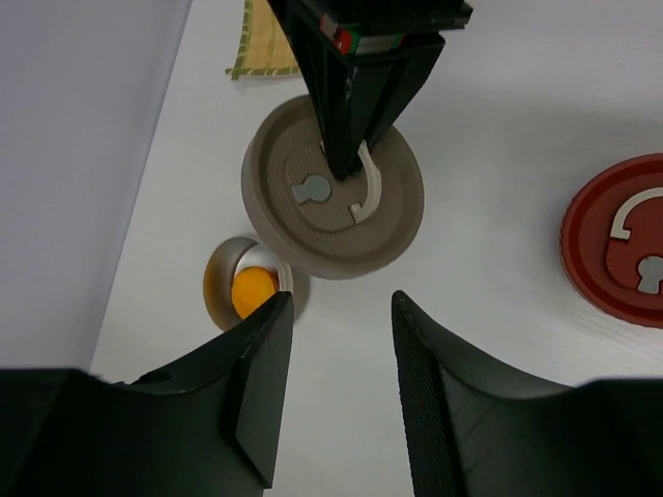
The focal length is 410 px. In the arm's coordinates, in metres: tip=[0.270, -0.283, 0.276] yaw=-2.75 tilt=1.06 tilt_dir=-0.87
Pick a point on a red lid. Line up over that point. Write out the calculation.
Red lid: at (611, 237)
Going straight down, the gripper lands at: (472, 296)
Error right in the picture ≈ 0.104 m
Error up in the picture ≈ 0.040 m
Picture right, in the arm's axes = (cos(yaw), sin(yaw)) = (cos(-2.75), sin(-2.75)) = (-0.924, -0.382)
Picture up, in the arm's axes = (-sin(yaw), cos(yaw)) = (0.382, -0.924)
Move = error right × picture right + error up × picture up = 0.104 × (-0.924, -0.382) + 0.040 × (0.382, -0.924) = (-0.081, -0.077) m
Goal = tip + move = (0.270, -0.283) + (-0.081, -0.077) = (0.189, -0.360) m
Length of the move = √((-0.081)² + (-0.077)²) = 0.112 m
Lined up already (within 0.02 m)? 0.112 ≥ 0.02, so no
